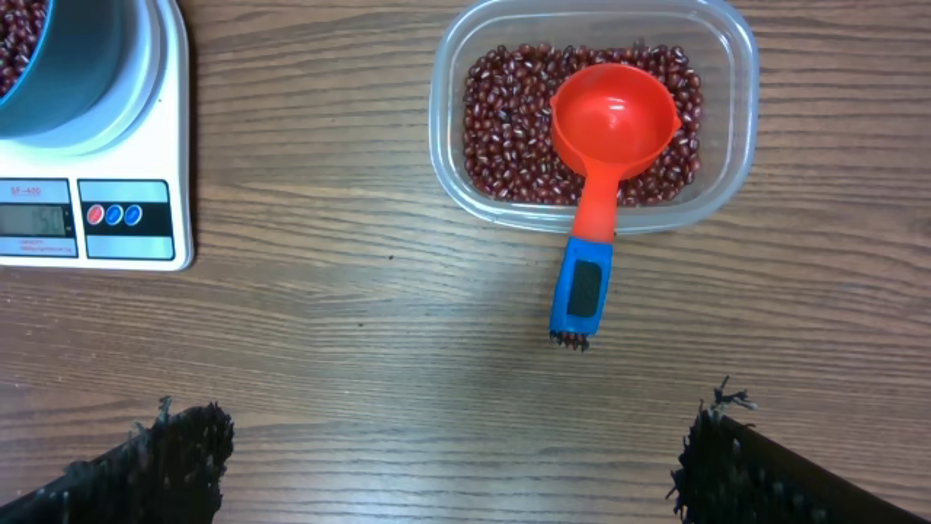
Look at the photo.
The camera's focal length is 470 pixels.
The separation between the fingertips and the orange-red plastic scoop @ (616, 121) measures 9.0 in.
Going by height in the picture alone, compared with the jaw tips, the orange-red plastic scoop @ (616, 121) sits higher.
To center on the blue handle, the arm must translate right.
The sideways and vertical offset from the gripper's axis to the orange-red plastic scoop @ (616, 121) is 3.4 in right and 1.2 in up.
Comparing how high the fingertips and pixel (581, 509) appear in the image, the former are higher.
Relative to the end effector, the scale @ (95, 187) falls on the left.
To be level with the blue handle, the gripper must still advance 4.8 in.
